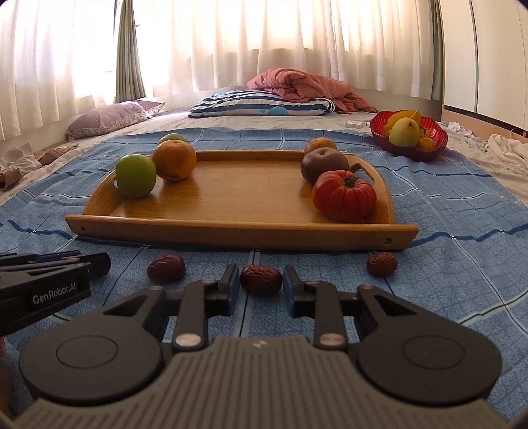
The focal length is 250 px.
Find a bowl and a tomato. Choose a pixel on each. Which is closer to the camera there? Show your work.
Bowl: at (439, 136), depth: about 49.0 cm
Tomato: at (342, 197), depth: about 22.2 cm
Comparison: 22.2 < 49.0
Answer: tomato
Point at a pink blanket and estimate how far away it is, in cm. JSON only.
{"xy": [294, 85], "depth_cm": 104.7}
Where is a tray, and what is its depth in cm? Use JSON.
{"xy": [239, 198], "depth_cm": 29.3}
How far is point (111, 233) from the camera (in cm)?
22.0
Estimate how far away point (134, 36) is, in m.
1.236
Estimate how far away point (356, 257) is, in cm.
20.0
